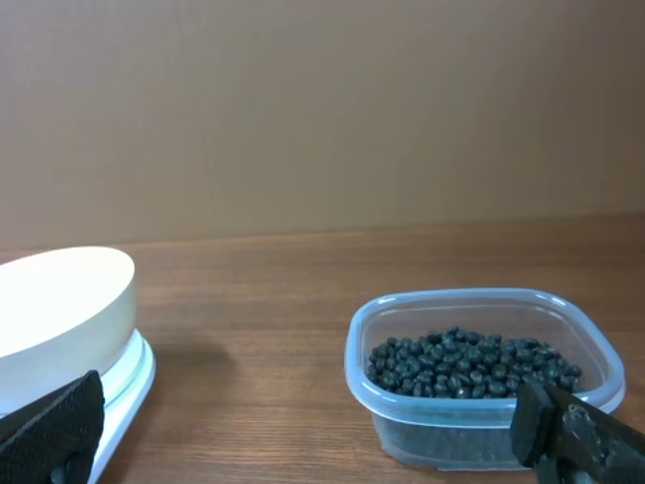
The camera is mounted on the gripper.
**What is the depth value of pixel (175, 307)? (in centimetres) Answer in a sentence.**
The depth is 49.5 centimetres.

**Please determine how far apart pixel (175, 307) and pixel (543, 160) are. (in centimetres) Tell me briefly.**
Around 50.1 centimetres, point to point.

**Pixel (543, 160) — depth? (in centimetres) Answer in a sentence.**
It's about 57.7 centimetres away.

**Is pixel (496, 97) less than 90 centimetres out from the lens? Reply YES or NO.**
YES

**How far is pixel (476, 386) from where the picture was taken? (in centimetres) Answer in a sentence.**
The camera is 26.5 centimetres from pixel (476, 386).

